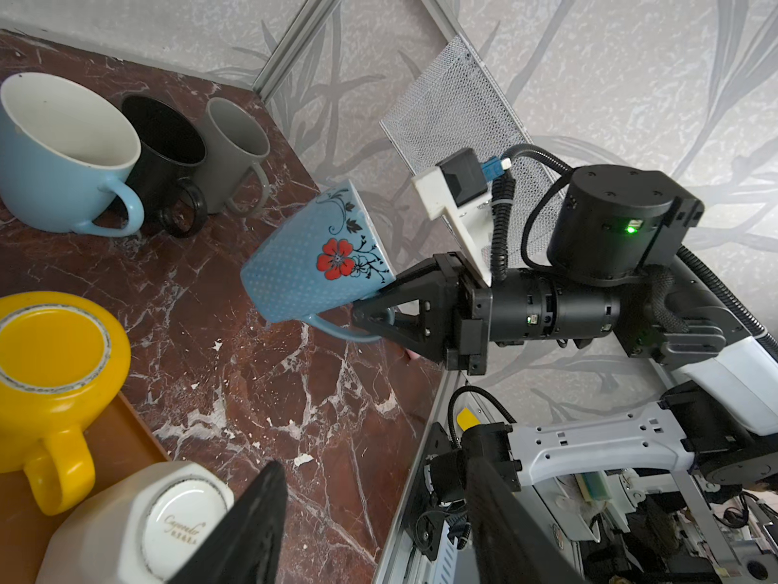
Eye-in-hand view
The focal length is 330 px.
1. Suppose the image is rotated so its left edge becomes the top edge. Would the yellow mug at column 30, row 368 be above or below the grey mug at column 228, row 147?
above
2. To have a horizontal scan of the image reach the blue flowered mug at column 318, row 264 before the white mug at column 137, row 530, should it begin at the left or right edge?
right
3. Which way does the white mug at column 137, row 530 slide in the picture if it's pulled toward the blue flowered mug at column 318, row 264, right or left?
right
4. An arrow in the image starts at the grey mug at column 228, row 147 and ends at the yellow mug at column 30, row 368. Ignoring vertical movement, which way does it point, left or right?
left
